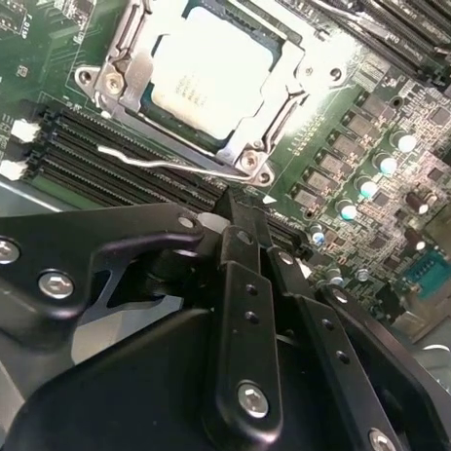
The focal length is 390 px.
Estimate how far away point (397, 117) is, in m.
0.177
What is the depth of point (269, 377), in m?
0.069
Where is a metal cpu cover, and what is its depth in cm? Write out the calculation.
Position in the image: (238, 94)
Edges: (121, 20), (291, 114)
Span in pixels = √((291 − 121)² + (114 − 20)²) = 194 px
Real span ≈ 8.0 cm
Distance from the camera = focal length × real span / span in pixels = 390 × 8.0 / 194 = 16.1 cm
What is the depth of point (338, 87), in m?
0.170
